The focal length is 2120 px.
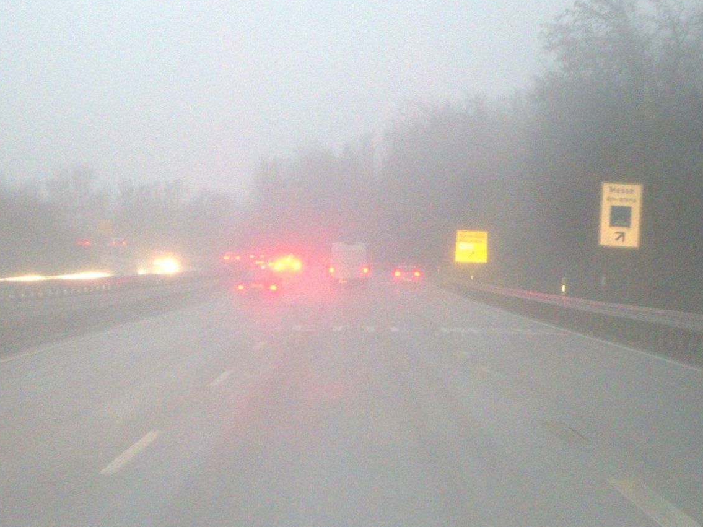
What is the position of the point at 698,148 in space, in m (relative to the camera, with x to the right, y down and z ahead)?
(10.06, -3.29, 61.34)

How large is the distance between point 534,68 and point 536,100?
0.93 meters

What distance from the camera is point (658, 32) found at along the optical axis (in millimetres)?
61219

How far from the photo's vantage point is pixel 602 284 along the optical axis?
61.8 meters

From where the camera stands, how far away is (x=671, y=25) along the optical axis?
201 feet

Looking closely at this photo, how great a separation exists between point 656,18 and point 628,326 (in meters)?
8.87

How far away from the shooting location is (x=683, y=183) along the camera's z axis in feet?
202

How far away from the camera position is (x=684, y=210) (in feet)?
202

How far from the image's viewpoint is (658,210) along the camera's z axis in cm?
6159

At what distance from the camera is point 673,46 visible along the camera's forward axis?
201ft

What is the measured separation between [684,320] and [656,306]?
2.84 ft

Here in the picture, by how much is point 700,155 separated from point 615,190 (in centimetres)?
265

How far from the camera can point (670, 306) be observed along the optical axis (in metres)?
61.5

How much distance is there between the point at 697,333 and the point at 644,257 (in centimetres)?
266

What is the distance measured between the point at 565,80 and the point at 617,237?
479cm

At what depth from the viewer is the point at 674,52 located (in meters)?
61.3

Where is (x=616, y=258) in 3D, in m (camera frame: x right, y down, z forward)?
(7.70, -0.15, 61.65)

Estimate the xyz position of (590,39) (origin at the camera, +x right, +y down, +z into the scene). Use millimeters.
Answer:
(6926, -6455, 61526)
